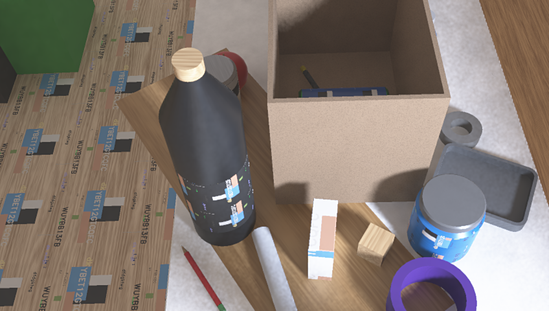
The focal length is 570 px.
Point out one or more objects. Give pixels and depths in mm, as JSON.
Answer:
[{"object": "jar", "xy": [446, 218], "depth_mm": 668}, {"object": "cube", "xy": [375, 244], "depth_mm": 721}, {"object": "pen", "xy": [203, 280], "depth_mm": 733}]

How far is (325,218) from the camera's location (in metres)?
0.687

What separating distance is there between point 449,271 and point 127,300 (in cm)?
125.9

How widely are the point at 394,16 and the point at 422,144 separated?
11.78 inches

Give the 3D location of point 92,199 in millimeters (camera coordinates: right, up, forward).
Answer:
(-622, -149, 1930)

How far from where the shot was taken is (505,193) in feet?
2.599

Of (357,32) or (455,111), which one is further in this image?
(357,32)

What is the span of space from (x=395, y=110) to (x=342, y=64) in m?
0.333

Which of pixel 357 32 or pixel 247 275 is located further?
pixel 357 32

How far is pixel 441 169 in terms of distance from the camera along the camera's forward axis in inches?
32.28

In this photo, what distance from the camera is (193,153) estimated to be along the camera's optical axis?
592 mm

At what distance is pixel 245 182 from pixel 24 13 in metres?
1.687

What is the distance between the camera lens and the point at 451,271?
681 millimetres

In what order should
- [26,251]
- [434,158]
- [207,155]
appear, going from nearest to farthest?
[207,155]
[434,158]
[26,251]

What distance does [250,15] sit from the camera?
3.396ft

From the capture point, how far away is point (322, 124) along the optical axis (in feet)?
2.140

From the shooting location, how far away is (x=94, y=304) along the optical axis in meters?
1.712

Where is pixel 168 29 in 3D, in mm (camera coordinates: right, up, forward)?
(-450, 535, 2405)
